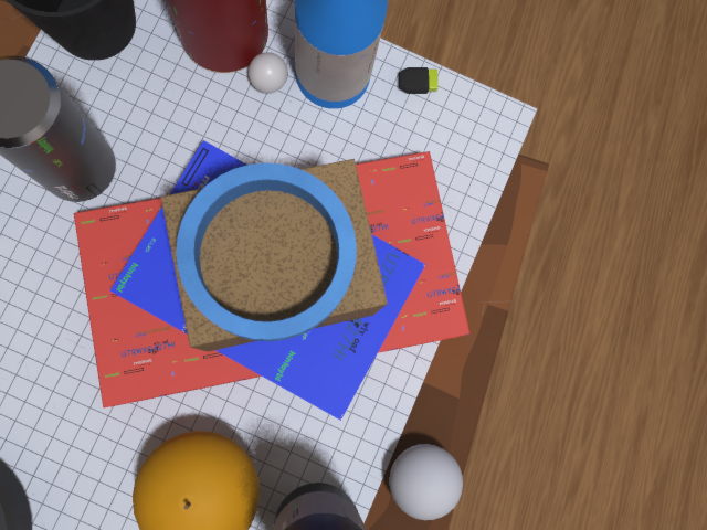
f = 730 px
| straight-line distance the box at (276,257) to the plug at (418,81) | 8.4 inches |
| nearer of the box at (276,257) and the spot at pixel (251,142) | the box at (276,257) |
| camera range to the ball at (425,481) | 18.5 inches |
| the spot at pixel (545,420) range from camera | 44.8 inches |
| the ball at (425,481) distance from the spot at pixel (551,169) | 32.9 inches |
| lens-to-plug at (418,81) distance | 21.6 inches |
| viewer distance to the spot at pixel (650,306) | 46.4 inches |
